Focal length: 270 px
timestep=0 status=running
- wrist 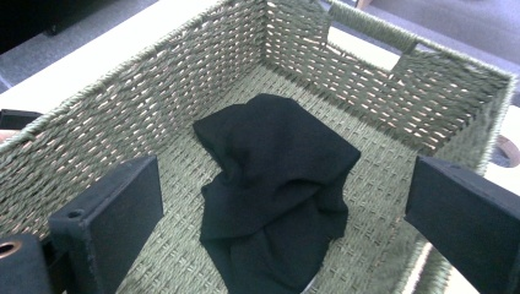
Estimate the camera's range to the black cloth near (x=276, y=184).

19.2 centimeters.

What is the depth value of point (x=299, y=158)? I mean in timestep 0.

19.8 centimeters.

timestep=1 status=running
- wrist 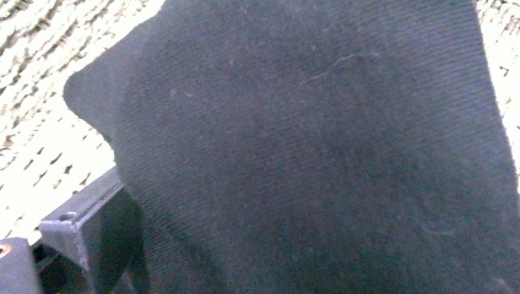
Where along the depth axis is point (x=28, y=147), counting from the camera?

12.1 centimeters.

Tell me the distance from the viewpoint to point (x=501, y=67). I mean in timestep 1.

12.6 centimeters.

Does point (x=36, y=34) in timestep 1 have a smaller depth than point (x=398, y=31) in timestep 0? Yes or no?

Yes.

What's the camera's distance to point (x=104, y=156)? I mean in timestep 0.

24.2 centimeters.

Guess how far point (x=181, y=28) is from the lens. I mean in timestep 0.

24.0 centimeters.

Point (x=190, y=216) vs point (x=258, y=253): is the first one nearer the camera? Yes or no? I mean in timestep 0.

No.

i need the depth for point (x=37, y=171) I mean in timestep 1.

11.8 centimeters.

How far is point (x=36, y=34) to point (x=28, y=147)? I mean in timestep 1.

5.0 centimeters.

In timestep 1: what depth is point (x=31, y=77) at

11.3 centimeters.

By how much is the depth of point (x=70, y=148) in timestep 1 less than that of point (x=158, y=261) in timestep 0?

12.2 centimeters.

